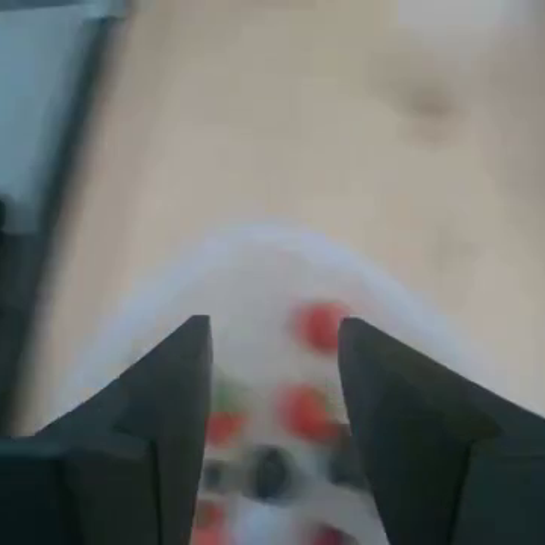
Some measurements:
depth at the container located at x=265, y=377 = 25 cm
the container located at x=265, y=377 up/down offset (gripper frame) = down 8 cm
